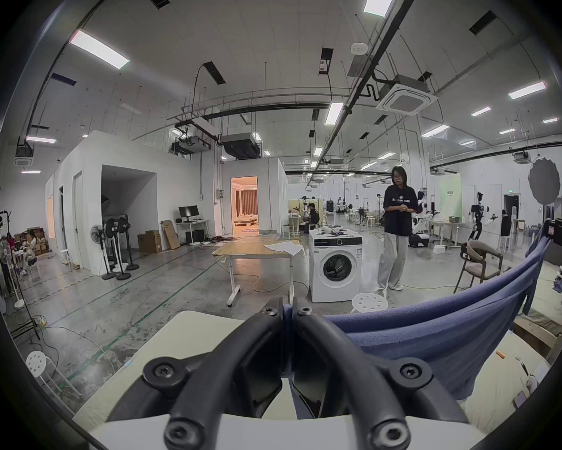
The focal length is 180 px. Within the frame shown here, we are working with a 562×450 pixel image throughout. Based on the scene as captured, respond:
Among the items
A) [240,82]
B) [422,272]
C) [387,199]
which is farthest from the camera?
[240,82]

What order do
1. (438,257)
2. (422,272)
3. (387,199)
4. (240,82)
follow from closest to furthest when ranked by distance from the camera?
(387,199) → (422,272) → (438,257) → (240,82)

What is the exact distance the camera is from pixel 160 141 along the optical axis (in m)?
5.881

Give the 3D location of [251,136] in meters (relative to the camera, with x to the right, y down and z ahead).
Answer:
(-0.982, -2.913, 5.233)

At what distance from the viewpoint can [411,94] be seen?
1.998 metres

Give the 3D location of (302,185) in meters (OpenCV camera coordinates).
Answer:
(1.007, -1.884, 8.248)

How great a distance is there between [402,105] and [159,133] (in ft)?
28.673

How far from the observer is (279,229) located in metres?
7.036

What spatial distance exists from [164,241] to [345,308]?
16.929ft

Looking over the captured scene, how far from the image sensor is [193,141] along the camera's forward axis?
493.7 cm

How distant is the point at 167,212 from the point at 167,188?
2.468 ft

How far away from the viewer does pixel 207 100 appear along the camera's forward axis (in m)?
4.816

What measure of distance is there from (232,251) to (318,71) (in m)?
5.586

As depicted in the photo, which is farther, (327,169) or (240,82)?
(327,169)

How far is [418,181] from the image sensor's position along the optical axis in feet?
17.994

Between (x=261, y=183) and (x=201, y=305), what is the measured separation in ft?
18.304

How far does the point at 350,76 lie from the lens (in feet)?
12.803

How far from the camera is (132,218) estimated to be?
14.576 feet

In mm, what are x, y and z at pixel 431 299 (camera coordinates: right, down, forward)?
(1971, 1001, 1601)

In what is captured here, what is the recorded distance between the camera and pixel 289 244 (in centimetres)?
204.3

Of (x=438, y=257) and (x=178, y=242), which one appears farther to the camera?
(x=178, y=242)

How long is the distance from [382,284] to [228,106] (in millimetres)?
7194
